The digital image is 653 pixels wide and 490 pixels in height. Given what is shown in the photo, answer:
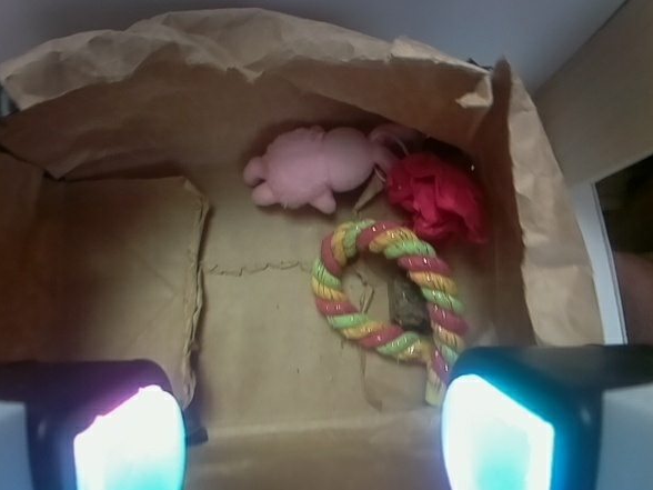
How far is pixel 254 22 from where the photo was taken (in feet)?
0.477

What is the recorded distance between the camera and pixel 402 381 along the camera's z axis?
9.02 inches

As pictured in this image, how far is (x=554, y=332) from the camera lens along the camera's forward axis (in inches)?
4.94

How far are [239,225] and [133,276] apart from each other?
0.074 metres

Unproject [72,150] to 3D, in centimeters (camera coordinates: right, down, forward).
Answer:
(-14.5, -5.5, 19.5)

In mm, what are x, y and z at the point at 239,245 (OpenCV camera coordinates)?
(-57, 0, 237)

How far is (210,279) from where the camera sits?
23.0cm

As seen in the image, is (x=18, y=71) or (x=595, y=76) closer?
(x=18, y=71)

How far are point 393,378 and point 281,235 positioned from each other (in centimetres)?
11.6

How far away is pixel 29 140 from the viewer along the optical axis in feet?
0.552

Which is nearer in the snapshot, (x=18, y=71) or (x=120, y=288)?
(x=18, y=71)

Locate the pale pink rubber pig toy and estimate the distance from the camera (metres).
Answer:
[312, 168], 0.215 metres

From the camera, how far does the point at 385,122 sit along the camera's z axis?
0.755 feet

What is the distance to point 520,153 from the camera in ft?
0.418

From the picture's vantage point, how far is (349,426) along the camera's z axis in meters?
0.217

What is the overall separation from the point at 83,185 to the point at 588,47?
33.6 centimetres

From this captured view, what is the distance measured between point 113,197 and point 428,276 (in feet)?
0.645
